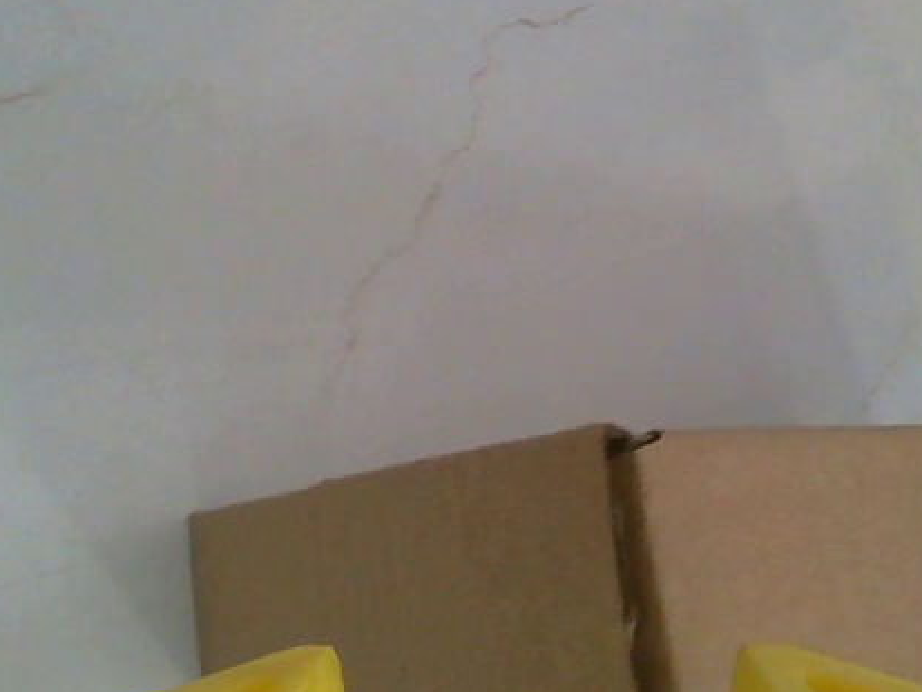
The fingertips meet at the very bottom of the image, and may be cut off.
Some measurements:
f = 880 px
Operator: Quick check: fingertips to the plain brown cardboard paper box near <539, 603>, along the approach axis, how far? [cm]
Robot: 3.7 centimeters.
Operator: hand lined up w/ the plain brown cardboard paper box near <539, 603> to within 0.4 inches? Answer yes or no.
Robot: No.
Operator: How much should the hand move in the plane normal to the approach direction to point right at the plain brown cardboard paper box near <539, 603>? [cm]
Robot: 0.1 centimeters right, 2.0 centimeters down.
